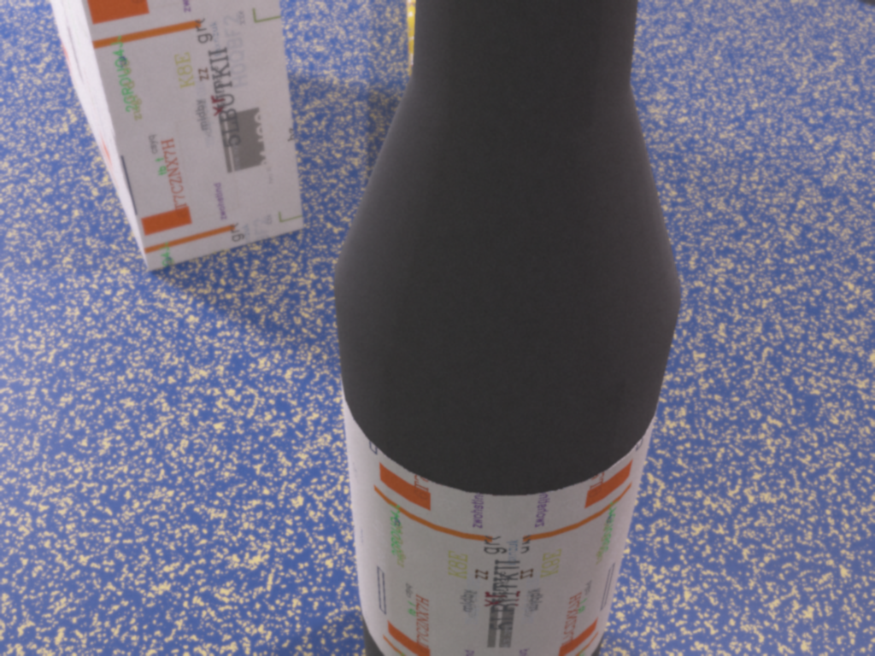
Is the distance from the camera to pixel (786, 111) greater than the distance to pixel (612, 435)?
Yes.
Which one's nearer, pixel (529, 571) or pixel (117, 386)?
pixel (529, 571)
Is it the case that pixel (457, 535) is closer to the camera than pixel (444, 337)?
No.
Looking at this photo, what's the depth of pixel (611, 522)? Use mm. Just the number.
193
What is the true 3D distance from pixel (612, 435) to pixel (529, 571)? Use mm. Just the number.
35
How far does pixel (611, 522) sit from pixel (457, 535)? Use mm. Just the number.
31
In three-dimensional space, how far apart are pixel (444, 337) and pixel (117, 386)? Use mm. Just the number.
221
